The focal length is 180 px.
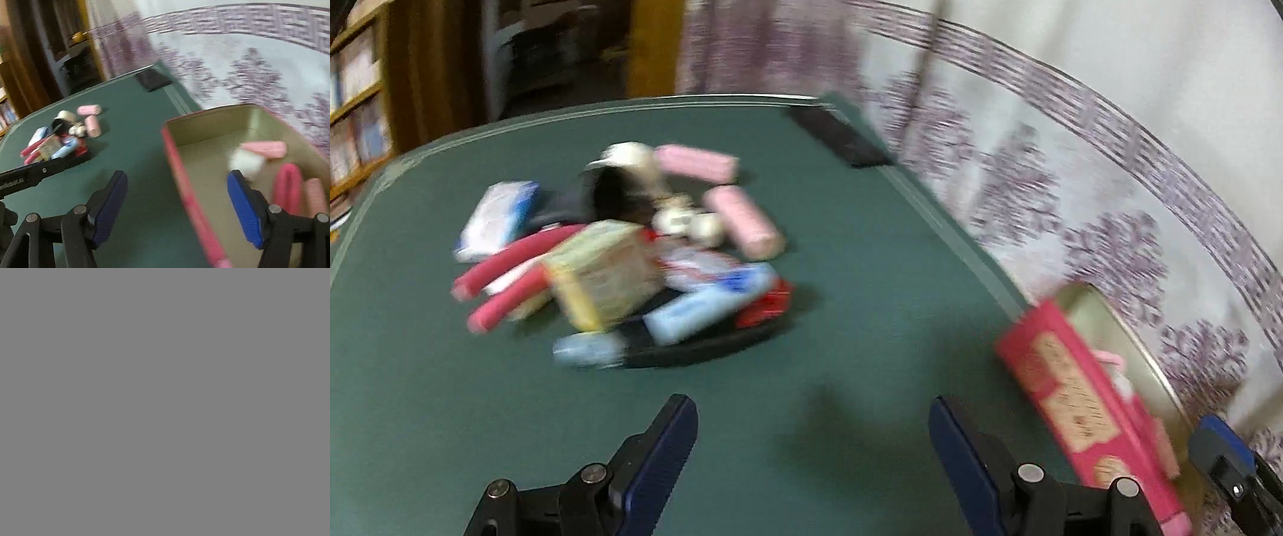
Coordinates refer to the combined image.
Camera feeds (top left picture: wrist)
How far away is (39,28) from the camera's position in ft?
6.676

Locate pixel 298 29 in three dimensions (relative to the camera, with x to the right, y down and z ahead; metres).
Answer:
(0.148, -0.117, 0.135)

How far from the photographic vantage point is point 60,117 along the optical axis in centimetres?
42.8

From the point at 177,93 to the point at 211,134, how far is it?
206mm

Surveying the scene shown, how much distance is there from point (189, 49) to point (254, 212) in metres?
0.358

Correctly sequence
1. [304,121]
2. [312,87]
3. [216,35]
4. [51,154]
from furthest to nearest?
[51,154] → [216,35] → [304,121] → [312,87]

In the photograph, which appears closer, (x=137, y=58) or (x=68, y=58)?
(x=137, y=58)

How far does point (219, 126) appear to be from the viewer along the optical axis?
30.7 centimetres

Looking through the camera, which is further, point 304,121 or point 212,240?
point 304,121

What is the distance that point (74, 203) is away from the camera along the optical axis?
0.876ft

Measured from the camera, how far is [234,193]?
0.099 metres

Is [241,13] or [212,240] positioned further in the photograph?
[241,13]

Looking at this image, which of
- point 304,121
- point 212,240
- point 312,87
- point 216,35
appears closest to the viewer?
point 212,240

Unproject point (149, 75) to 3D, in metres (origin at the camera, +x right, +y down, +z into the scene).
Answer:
(-0.056, -0.202, 0.600)

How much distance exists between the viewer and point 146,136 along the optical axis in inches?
14.42

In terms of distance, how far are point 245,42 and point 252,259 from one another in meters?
0.294

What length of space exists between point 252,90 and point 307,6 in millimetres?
183

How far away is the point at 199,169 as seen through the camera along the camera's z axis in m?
0.271

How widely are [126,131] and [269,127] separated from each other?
29.4cm

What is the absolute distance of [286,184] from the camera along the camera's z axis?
0.191m

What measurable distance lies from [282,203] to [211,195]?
9.6 cm

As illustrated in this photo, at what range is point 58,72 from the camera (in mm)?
2573

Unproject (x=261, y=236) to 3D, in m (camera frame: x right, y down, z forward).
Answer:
(0.040, 0.044, 0.060)
